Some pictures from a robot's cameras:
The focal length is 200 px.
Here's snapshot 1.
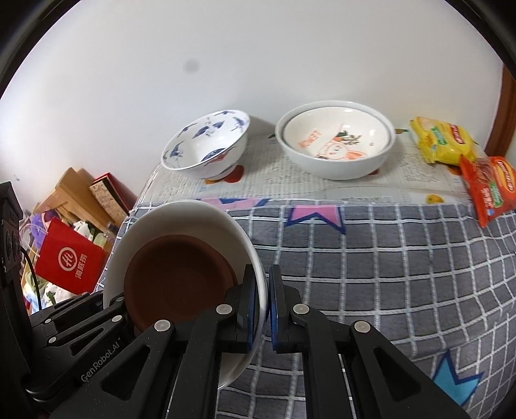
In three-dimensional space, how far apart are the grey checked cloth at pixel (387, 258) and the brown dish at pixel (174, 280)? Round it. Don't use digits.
Twenty-three centimetres.
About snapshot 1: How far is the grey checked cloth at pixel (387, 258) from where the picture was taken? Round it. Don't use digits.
Twenty-one centimetres.
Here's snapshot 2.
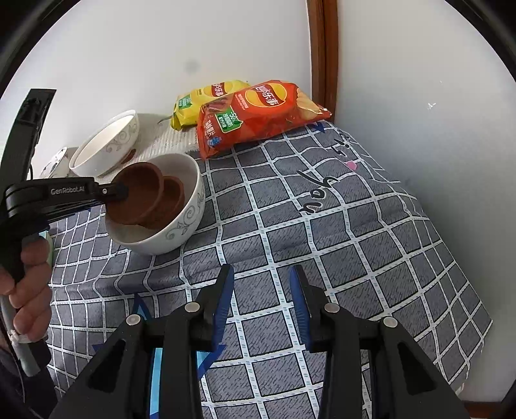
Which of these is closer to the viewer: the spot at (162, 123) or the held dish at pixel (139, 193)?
The held dish at pixel (139, 193).
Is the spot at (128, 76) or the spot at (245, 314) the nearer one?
The spot at (245, 314).
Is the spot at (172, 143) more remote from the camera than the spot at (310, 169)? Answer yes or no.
Yes.
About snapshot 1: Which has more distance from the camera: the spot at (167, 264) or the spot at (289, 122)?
The spot at (289, 122).
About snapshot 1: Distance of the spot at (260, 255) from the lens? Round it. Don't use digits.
Twenty-six centimetres.
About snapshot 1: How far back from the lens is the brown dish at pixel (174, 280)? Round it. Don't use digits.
Eleven centimetres.
